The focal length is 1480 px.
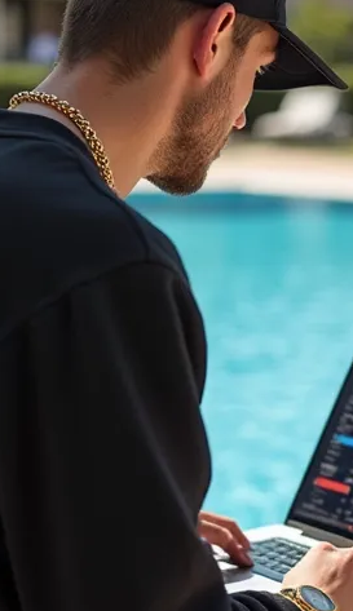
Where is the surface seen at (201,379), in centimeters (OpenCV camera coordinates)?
(3, 9, 180)

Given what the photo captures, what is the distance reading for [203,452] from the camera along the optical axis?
5.75 feet

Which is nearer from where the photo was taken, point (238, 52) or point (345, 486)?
point (238, 52)

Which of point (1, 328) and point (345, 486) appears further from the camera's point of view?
point (345, 486)

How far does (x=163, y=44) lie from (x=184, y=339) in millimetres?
452

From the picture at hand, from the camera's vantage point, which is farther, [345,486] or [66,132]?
[345,486]

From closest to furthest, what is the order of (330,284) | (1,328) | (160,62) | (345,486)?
(1,328), (160,62), (345,486), (330,284)

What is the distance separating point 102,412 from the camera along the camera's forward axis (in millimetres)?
1624

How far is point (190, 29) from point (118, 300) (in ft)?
1.63

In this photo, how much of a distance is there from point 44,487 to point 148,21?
25.9 inches

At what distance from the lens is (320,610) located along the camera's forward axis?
2.02 m

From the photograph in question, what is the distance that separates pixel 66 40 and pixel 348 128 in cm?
2734

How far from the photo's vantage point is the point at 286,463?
863 centimetres

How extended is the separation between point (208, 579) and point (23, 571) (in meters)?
0.22

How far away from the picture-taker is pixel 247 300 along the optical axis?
44.4 ft

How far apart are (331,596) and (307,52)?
822 millimetres

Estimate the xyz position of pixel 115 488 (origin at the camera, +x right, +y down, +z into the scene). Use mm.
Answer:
(-67, 201, 1637)

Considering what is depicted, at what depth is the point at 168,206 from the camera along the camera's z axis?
66.8ft

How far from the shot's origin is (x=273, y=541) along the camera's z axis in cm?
273

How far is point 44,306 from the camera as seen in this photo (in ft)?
5.26

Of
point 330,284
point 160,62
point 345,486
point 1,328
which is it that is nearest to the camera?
point 1,328

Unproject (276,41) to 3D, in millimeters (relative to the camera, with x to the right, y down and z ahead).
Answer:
(147, -389, 2161)

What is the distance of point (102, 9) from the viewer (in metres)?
1.96
